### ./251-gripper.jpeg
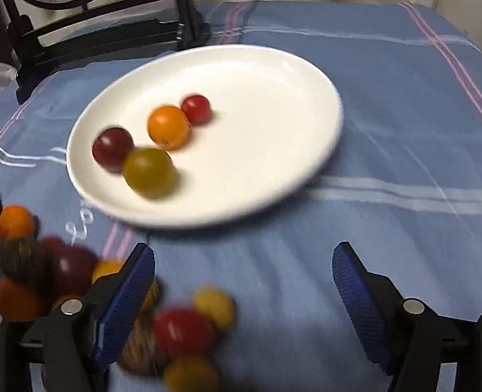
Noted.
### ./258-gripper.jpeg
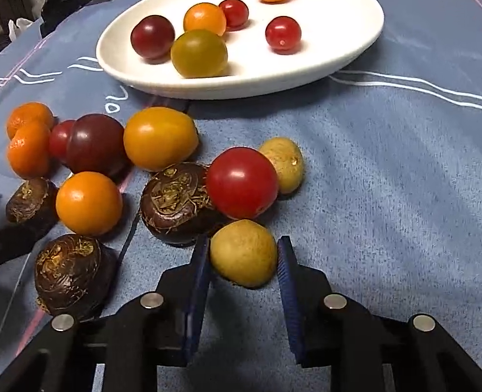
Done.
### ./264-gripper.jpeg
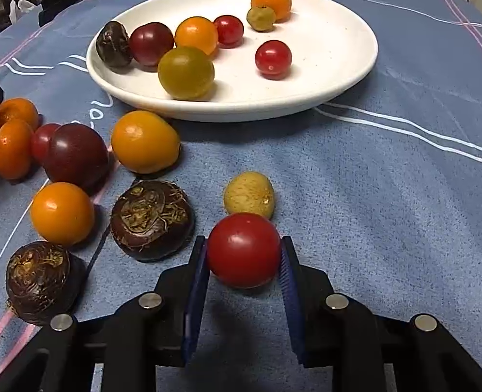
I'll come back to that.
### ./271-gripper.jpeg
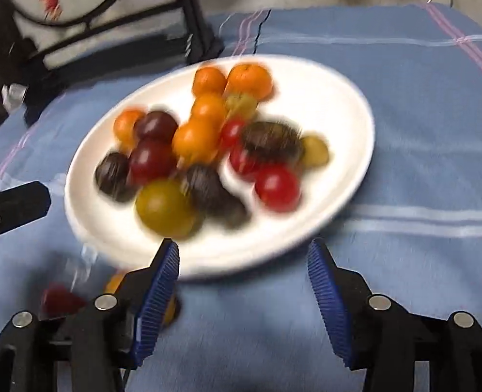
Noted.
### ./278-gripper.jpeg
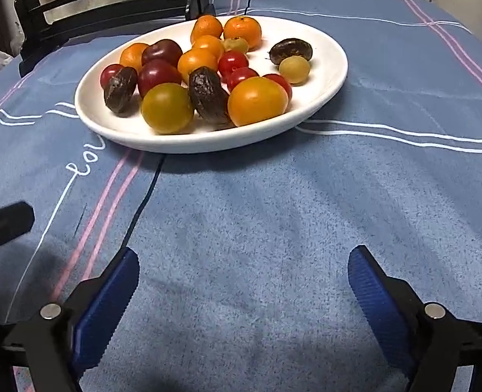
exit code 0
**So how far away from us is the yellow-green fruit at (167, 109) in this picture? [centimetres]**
Roughly 19.9 cm.

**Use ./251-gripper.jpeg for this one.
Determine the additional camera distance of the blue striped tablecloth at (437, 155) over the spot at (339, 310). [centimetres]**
It's 5.9 cm farther away.

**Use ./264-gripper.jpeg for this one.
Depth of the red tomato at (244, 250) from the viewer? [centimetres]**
About 10.9 cm from the camera.

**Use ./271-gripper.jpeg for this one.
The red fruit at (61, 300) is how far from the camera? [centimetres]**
Around 16.6 cm.

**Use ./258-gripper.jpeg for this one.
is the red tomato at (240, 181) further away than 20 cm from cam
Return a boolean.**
false

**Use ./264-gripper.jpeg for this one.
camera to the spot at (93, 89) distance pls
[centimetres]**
About 23.3 cm.

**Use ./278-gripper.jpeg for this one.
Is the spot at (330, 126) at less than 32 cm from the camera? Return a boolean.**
true

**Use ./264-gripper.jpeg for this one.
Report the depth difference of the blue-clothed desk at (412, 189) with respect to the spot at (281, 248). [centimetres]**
4.6 cm more distance.

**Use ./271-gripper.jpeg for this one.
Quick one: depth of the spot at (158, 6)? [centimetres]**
Approximately 33.2 cm.

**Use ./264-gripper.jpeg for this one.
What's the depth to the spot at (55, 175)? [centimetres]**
Roughly 14.7 cm from the viewpoint.

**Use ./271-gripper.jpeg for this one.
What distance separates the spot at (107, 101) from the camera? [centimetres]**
Estimated at 39.1 cm.

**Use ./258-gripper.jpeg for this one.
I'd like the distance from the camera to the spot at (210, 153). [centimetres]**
The spot at (210, 153) sits about 17.2 cm away.

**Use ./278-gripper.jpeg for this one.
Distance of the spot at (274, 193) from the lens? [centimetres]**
Estimated at 18.4 cm.

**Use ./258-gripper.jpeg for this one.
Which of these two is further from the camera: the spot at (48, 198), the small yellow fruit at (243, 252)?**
It would be the spot at (48, 198).

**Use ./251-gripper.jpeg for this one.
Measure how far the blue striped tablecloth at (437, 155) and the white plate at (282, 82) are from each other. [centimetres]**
That's roughly 17.8 cm.

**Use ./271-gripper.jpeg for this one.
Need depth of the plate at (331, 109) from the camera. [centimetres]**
I'd estimate 24.4 cm.

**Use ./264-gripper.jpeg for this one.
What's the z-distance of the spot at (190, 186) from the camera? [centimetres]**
17.0 cm.

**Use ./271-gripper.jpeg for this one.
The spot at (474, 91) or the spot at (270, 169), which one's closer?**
The spot at (270, 169).

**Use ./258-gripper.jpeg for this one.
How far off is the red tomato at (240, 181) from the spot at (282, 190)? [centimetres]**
Around 3.2 cm.

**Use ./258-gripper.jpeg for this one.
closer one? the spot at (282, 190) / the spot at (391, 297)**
The spot at (391, 297), by the look of it.

